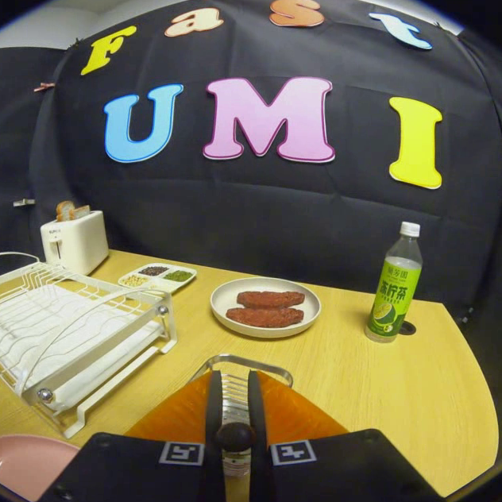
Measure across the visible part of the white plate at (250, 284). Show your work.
Real span ≈ 18.9 cm
Edge pixels: (211, 307), (320, 307)
Span in the image = 320 − 211 = 109 px
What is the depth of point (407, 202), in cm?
52.4
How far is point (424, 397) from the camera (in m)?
0.226
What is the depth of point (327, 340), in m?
0.367
